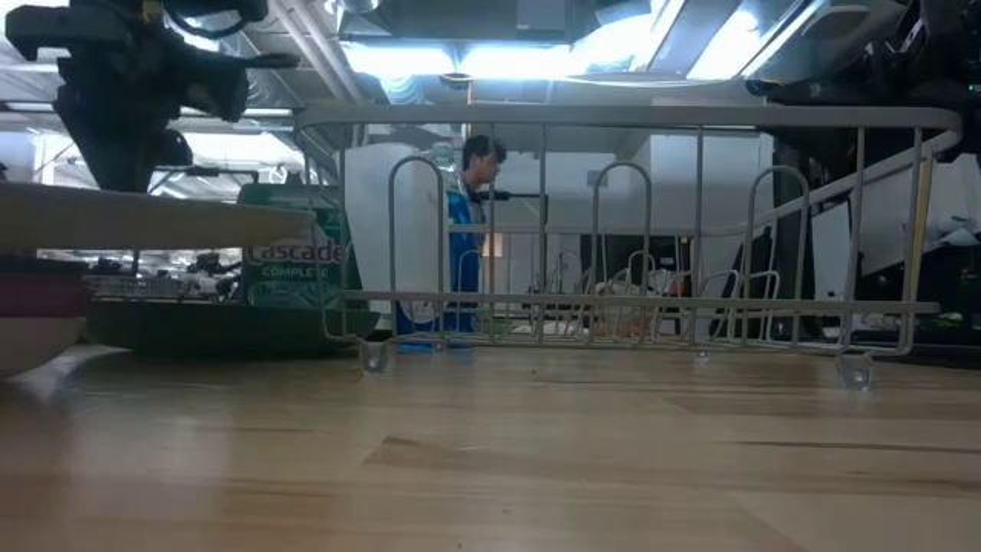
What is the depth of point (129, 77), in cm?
34.0
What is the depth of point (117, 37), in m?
0.289
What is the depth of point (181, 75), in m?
0.361
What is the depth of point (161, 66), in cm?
36.1
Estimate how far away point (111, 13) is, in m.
0.292
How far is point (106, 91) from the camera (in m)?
0.332
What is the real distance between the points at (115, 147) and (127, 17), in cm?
9.5
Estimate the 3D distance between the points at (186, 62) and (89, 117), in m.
0.074
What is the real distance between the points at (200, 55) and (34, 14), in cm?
10.0
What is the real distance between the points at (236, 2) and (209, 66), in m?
0.057
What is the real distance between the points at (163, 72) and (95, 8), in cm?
7.8
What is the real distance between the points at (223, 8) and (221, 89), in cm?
7.1
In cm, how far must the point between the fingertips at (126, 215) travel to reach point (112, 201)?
1.2
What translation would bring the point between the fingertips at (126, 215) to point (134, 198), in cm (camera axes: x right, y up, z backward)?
0.7, 1.2, 0.2
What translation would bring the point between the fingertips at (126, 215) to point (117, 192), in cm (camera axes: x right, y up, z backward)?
-0.2, 1.5, 0.6
